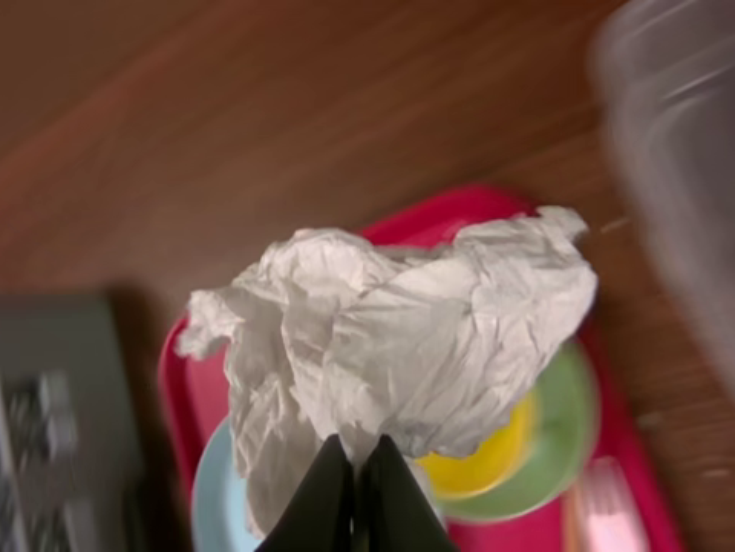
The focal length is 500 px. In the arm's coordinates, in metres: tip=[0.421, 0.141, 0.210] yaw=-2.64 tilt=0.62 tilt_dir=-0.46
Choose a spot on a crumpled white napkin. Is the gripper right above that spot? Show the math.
Crumpled white napkin: pixel (394, 331)
Where the gripper would land: (395, 430)
Gap right in the image ≈ 0.000 m
Gap up in the image ≈ 0.023 m
Image right, in the arm's axes = (cos(yaw), sin(yaw)) = (cos(-2.64), sin(-2.64)) = (-0.877, -0.481)
Image up, in the arm's axes = (-sin(yaw), cos(yaw)) = (0.481, -0.877)
Move = gap right * image right + gap up * image up = 0.000 * (-0.877, -0.481) + 0.023 * (0.481, -0.877) = (0.011, -0.020) m
Goal = tip + move = (0.421, 0.141) + (0.011, -0.020) = (0.432, 0.121) m
Distance to move = sqrt(0.011^2 + (-0.020)^2) = 0.023 m
Lined up (within 0.02 m)? 0.023 >= 0.02, so no
